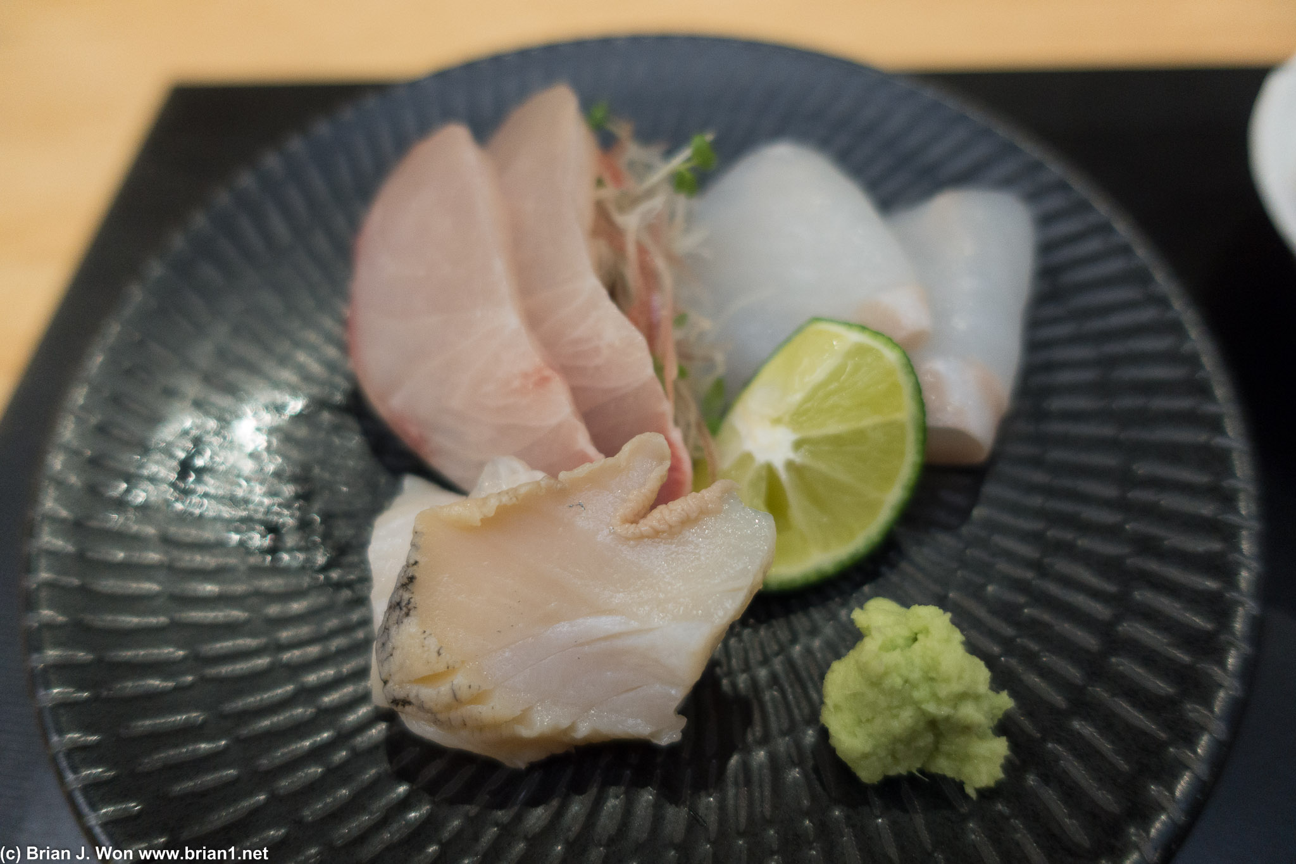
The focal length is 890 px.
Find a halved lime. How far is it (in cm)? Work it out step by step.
Position in the image: (827, 446)
Edges: (798, 586), (850, 324)
Apparent size = sqrt((850 - 798)^2 + (586 - 324)^2) = 267 px
True size: about 4.1 cm
Depth = focal length * true size / apparent size = 890 * 4.1 / 267 = 13.7 cm
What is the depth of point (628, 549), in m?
0.114
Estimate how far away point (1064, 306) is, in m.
0.160
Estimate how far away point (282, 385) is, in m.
0.158
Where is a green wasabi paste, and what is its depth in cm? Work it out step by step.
Position in the image: (914, 701)
Edges: (852, 618), (996, 782)
Apparent size = sqrt((996 - 852)^2 + (782 - 618)^2) = 218 px
True size: about 2.6 cm
Depth = focal length * true size / apparent size = 890 * 2.6 / 218 = 10.6 cm
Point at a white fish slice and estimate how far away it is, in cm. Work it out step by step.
Position in the image: (572, 279)
Edges: (521, 107), (665, 496)
Apparent size = sqrt((665 - 521)^2 + (496 - 107)^2) = 415 px
True size: about 6.6 cm
Depth = focal length * true size / apparent size = 890 * 6.6 / 415 = 14.2 cm
